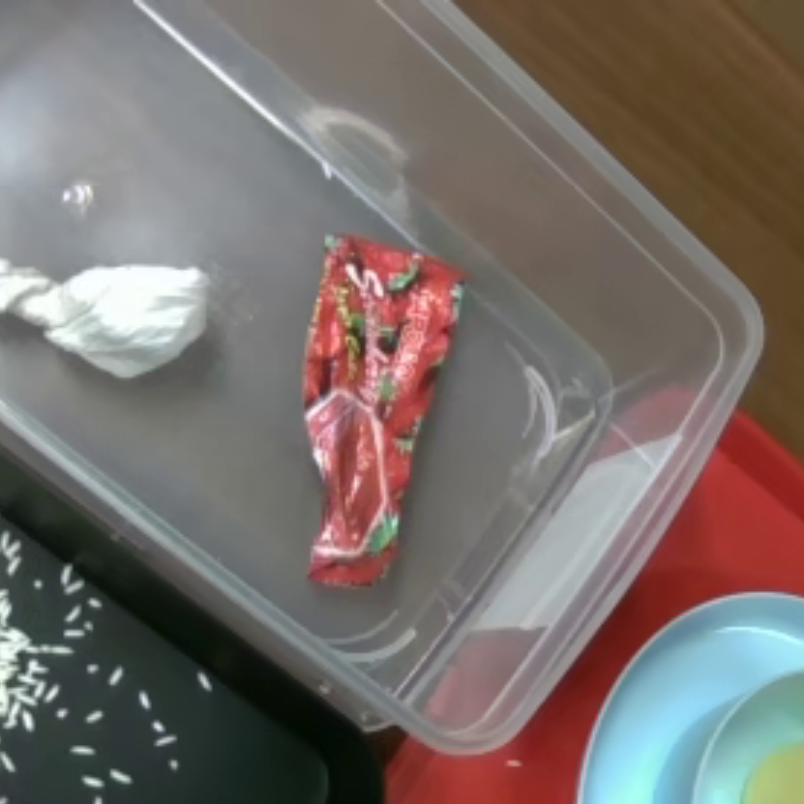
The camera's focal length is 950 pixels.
Tell me the width of the red wrapper at x=384, y=309 in the real world. Give it in inches. Digits only.
1.7
How far back from the lens is the red wrapper at x=384, y=309? Give it in inches. Digits only.
14.2
